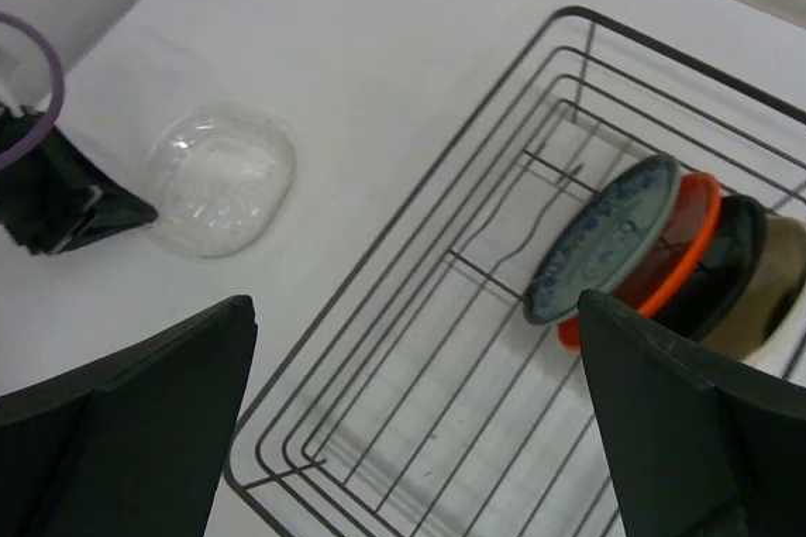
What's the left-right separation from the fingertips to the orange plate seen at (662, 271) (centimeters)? Right 13.8 centimeters.
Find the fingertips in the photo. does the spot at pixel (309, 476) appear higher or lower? Lower.
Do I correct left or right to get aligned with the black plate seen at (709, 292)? Right.
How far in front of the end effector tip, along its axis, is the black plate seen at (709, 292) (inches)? 3.7 inches.
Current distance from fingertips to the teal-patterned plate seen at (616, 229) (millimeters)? 277 millimeters.
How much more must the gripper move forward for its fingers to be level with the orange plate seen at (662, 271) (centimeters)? 10.8 centimeters.
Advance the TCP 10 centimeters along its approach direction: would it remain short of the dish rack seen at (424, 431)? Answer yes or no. No.
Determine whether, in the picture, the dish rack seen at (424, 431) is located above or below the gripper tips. Below.
